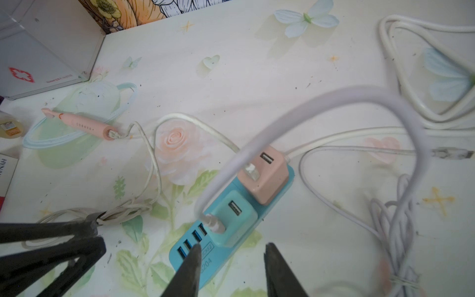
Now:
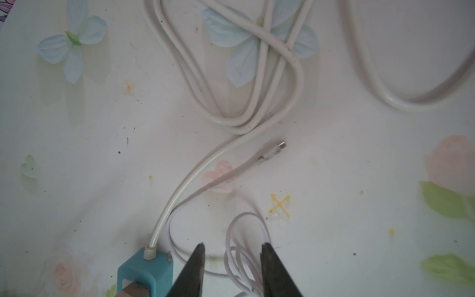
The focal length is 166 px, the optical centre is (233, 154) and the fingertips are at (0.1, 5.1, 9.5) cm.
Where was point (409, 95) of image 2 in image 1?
out of view
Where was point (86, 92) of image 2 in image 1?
[294, 46]
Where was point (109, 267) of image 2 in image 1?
[223, 155]
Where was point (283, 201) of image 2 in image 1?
[444, 199]
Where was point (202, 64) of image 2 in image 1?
[408, 74]
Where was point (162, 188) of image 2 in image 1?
[318, 128]
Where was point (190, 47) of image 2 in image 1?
[401, 61]
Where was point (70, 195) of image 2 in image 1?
[229, 92]
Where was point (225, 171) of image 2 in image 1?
[391, 147]
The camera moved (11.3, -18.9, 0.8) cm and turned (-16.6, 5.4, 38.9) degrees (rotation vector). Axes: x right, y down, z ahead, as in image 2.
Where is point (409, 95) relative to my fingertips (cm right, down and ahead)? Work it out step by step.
Match in image 1: out of view, so can't triangulate
Estimated depth ≈ 13.5 cm
Right of the camera ≈ 14.4 cm
Down from the camera ≈ -4.5 cm
Offset = (right, down, depth) − fingertips = (14.4, -4.5, 13.5) − (0.1, 5.1, 9.5) = (14.3, -9.6, 4.0) cm
Would closing now pinch that exact spot? no
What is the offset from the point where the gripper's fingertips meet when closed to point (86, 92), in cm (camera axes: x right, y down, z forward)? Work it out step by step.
Match in image 1: (294, 46)
Lens distortion: small
Corrected for the turn = (294, 46) rotated by (16.6, -5.4, -38.9) degrees = (170, -52)
Parallax in y = -52 − 92 = -144 px
Pixels from centre = -52 − 154 = -206 px
Depth = (focal length × move down − pixels from centre × move ahead) / parallax = (166 × (-18.9) − (-206) × 0.8) / (-144) = (-3137.4 − (-164.8)) / (-144) = -2972.6 / (-144) = 20.6 cm
Right of the camera ≈ -18.2 cm
Down from the camera ≈ -7.2 cm
Offset = (right, down, depth) − fingertips = (-18.2, -7.2, 20.6) − (0.1, 5.1, 9.5) = (-18.3, -12.3, 11.1) cm
Would closing now pinch that exact spot? no
